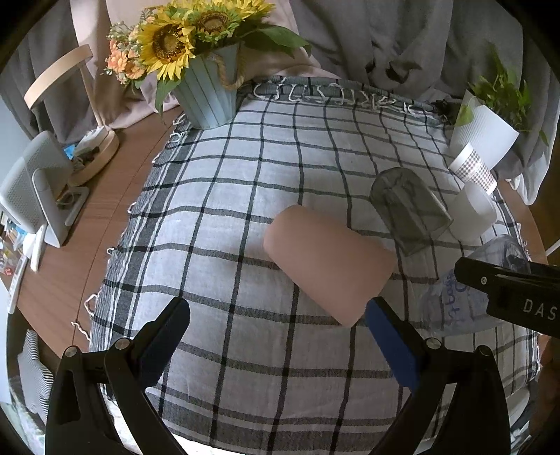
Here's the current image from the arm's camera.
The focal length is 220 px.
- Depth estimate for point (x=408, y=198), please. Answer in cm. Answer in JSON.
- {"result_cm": 19.7}
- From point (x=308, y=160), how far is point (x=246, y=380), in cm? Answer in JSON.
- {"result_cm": 29.0}
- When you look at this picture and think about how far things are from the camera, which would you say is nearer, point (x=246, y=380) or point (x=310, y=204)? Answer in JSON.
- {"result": "point (x=246, y=380)"}
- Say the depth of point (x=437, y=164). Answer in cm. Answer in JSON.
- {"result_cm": 30.2}
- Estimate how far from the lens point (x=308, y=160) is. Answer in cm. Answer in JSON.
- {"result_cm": 30.1}
